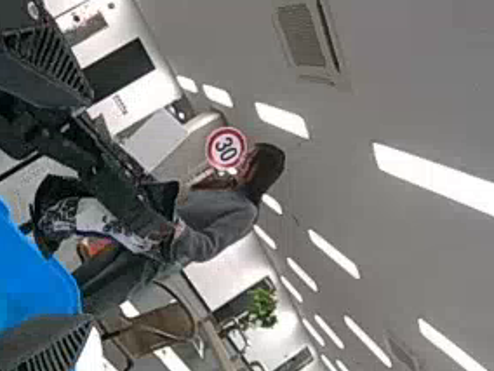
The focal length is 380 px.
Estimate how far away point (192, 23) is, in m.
5.33
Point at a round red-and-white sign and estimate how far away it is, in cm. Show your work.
Pixel: (226, 140)
Opposite edges: (226, 128), (226, 168)
Size in the image = 168 - 128 = 40 px
Real size: about 42.6 cm
Depth = focal length * real size / size in the image = 380 * 42.6 / 40 = 404.7 cm
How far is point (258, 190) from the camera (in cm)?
185.2
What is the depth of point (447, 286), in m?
3.54
